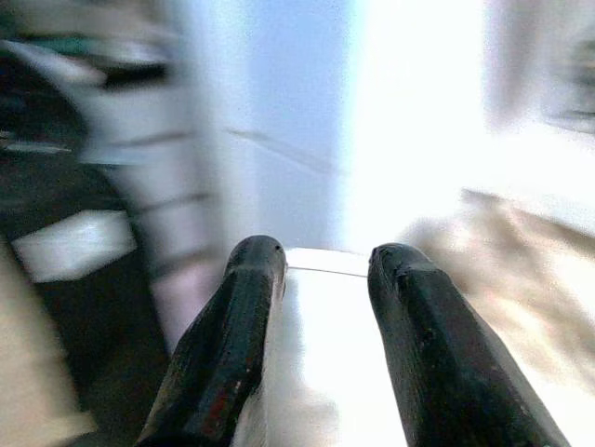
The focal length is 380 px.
The depth gap between the spot at pixel column 424, row 331 and the farther spot at pixel column 260, row 171 is nine inches.
Seen from the camera, the spot at pixel column 49, row 247 lies at a depth of twelve inches.
Looking through the camera, the spot at pixel column 254, row 277 is about three inches away.
The spot at pixel column 478, row 321 and the spot at pixel column 403, row 412 sit about one inch from each other.
The Euclidean distance from the spot at pixel column 260, row 171 to the spot at pixel column 424, row 331 measures ten inches.
